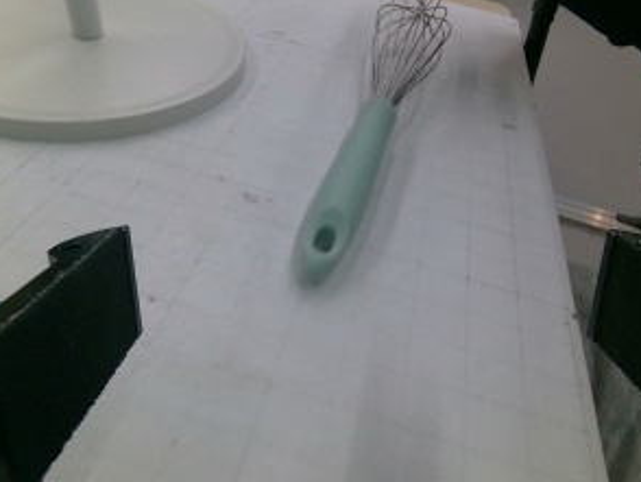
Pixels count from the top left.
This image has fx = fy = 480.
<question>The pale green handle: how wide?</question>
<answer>0.025 metres</answer>
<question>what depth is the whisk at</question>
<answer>0.449 metres</answer>
